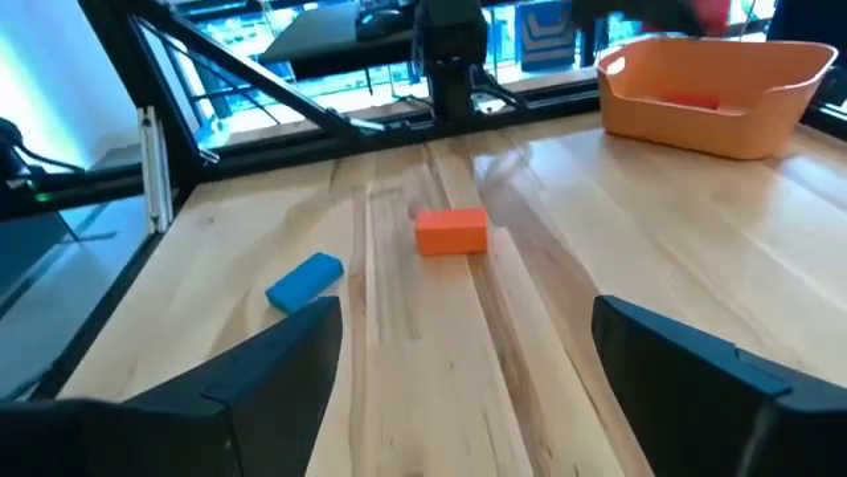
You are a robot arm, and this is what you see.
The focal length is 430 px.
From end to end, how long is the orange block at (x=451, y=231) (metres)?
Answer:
0.059
